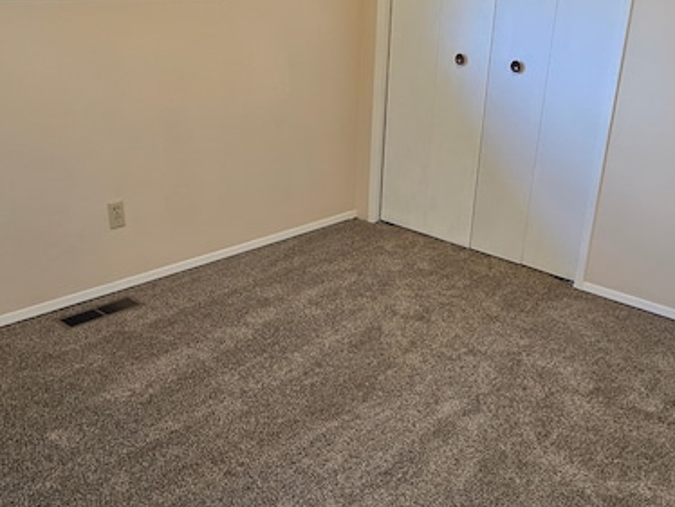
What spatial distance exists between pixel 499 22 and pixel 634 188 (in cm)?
96

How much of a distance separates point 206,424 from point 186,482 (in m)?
0.27

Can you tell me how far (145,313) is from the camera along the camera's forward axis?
2879 mm

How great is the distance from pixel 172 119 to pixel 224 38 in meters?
0.42

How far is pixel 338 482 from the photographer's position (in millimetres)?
1926

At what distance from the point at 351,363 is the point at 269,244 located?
49.2 inches

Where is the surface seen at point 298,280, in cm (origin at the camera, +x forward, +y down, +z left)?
(322, 12, 17)

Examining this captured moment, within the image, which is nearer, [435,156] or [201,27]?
[201,27]

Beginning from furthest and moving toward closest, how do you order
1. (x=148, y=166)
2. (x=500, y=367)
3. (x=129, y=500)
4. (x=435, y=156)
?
1. (x=435, y=156)
2. (x=148, y=166)
3. (x=500, y=367)
4. (x=129, y=500)

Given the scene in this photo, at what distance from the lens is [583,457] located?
6.71 feet

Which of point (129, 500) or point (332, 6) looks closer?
point (129, 500)

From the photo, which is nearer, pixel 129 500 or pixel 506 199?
pixel 129 500

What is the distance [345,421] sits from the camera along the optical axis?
2200 millimetres

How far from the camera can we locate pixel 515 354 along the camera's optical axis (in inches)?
103

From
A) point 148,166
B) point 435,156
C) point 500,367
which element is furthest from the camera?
point 435,156

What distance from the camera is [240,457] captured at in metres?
2.02

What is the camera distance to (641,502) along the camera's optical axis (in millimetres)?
1862

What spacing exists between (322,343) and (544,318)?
0.94 meters

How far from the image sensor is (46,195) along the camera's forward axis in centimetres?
277

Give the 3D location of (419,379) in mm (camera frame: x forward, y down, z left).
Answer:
(2441, 435, -283)

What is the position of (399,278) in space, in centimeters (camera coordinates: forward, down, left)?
(326, 12, -29)

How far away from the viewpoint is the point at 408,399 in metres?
2.32

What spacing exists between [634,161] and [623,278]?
514 mm
